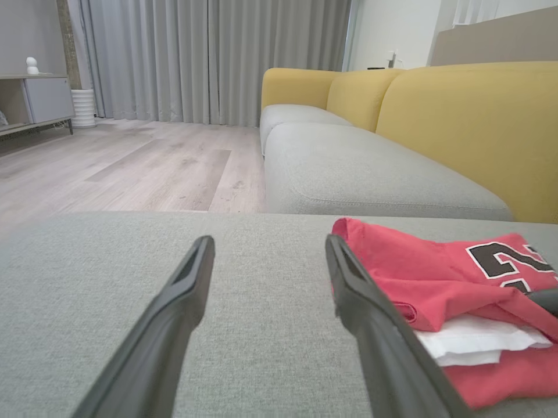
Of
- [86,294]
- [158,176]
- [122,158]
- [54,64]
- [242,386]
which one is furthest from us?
[54,64]

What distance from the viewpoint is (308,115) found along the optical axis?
6.194ft

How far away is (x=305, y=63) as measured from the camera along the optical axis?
11.007ft

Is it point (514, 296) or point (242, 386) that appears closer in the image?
point (242, 386)

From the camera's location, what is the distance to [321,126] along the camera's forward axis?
1.399m

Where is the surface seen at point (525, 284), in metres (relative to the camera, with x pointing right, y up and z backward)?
(0.210, -0.065, -0.239)

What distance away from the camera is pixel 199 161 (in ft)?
6.424

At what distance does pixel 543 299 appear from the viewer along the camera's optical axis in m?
0.219

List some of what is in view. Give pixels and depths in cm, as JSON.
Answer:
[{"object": "garment", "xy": [449, 273], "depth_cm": 24.7}, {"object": "yellow-backed sofa", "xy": [477, 116], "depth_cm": 87.1}]

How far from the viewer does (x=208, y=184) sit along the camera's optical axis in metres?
1.562

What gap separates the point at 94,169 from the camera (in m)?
1.650

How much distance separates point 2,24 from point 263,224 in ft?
9.705

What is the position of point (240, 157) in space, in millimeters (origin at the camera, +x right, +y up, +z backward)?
(-290, 385, -2131)

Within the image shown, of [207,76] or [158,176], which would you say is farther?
[207,76]

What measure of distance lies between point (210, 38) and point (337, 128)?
8.427 feet

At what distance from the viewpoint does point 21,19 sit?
2147 mm

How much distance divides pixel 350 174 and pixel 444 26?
148.7 cm

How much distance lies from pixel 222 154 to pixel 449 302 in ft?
6.927
